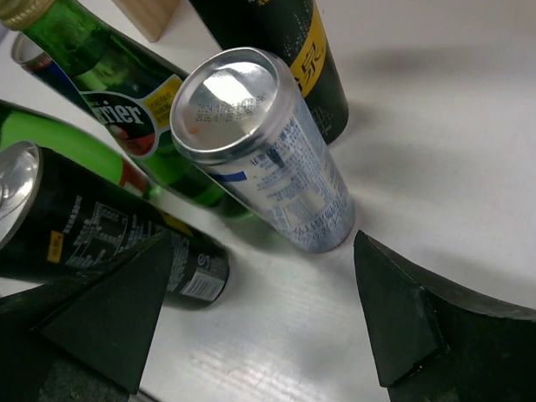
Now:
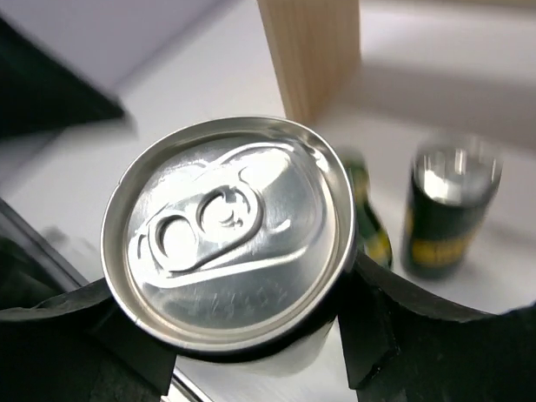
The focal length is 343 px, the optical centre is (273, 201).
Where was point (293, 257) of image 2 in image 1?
moved
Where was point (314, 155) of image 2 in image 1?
moved
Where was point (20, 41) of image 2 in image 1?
moved
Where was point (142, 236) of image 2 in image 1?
moved
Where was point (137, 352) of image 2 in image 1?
on the gripper
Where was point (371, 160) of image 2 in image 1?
hidden
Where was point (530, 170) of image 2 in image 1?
out of view
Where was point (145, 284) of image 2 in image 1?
moved
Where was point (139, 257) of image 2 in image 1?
moved
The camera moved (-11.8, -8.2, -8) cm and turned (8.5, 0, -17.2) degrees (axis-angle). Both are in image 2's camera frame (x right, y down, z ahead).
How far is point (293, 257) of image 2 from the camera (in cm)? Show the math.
Same point in image 1: it moved, so can't triangulate
Depth ≈ 8.4 cm
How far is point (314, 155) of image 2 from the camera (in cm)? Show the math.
Same point in image 1: it moved, so can't triangulate
Depth ≈ 9.9 cm
